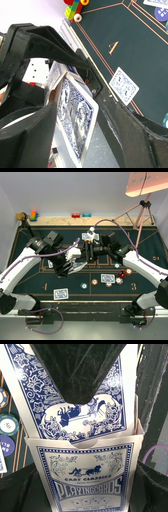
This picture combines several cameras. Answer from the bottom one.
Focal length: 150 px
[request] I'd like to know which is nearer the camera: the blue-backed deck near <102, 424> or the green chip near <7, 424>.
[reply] blue-backed deck
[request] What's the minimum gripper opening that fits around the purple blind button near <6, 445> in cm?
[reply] 2.4
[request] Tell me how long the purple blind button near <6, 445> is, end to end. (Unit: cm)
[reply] 4.1
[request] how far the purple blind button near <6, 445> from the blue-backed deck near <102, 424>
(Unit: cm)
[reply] 28.4
